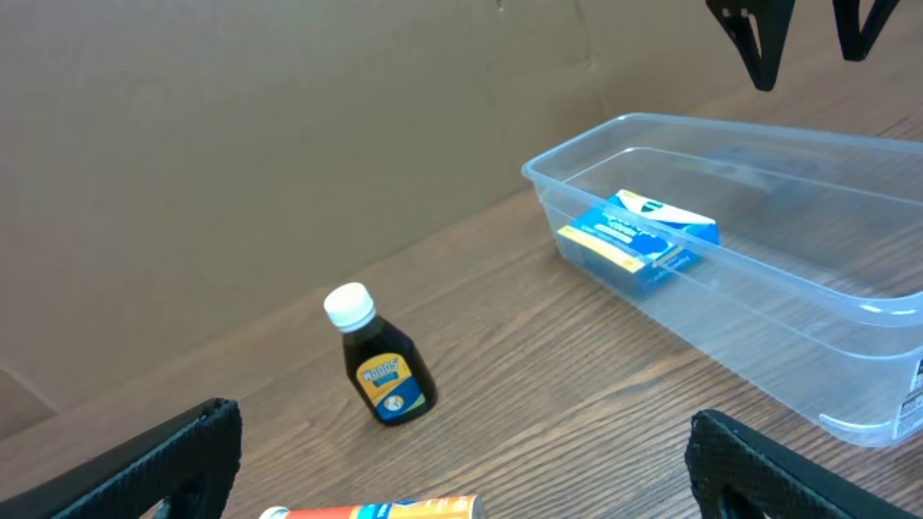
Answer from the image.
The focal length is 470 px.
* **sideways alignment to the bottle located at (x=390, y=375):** 2.0in left.
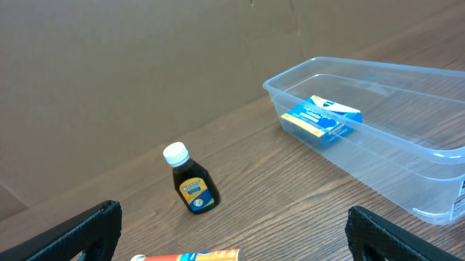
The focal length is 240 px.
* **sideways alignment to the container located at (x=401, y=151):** 5.8in right.
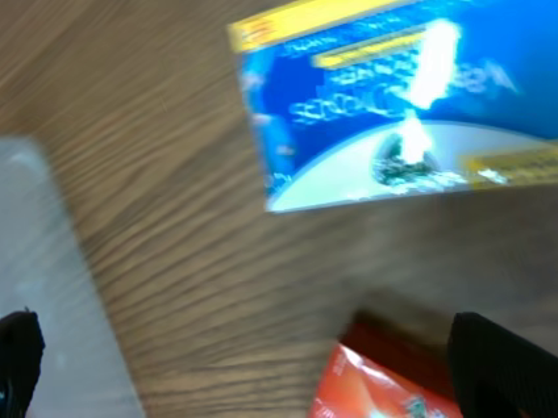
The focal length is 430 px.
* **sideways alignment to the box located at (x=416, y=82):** 2.4in right.
